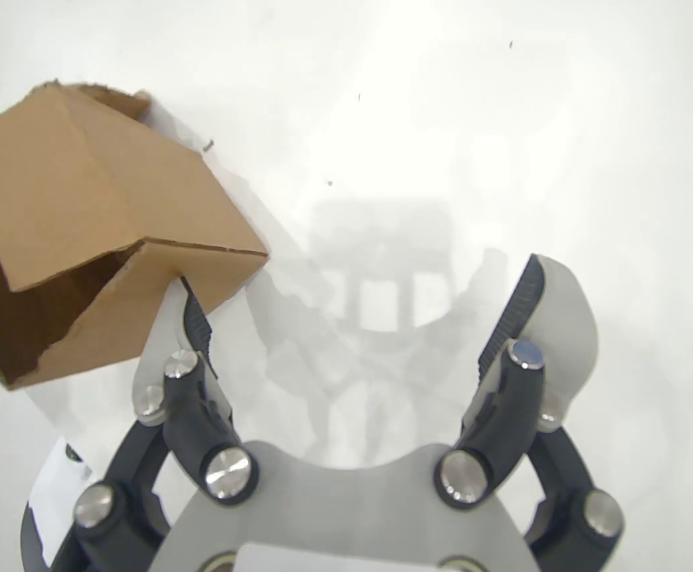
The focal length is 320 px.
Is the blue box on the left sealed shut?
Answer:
The box is brown, not blue, and it's open.
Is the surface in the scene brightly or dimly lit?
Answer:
Brightly lit
In this picture, how far from the camera is the point at (686, 319) in cm? Roughly is fine.
Answer:
13
Does the carton seen at (87, 201) appear closer to the camera than the point at (133, 78) in this picture? Write 1 for yes and 0 for no.
Answer:
1
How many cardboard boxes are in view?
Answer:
One
